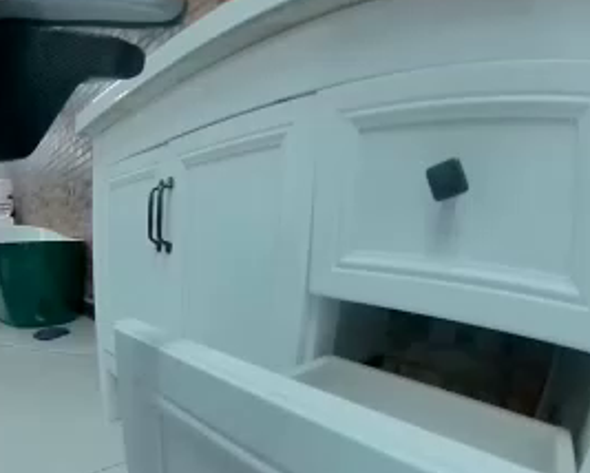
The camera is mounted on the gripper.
Input: Distance of the spot at (268, 131) from the lens (inches)?
Output: 16.6 inches
Input: Distance of the spot at (451, 109) from the lens (inches)?
Output: 11.7 inches
Input: Distance of the spot at (202, 211) from the lens (inches)?
Output: 19.6 inches
Input: Distance of the spot at (264, 222) from the lens (inches)?
Output: 16.6 inches
Input: Distance of the spot at (76, 387) from the lens (inches)?
Output: 33.9 inches
Input: Distance of the spot at (195, 155) from the lens (inches)?
Output: 20.1 inches
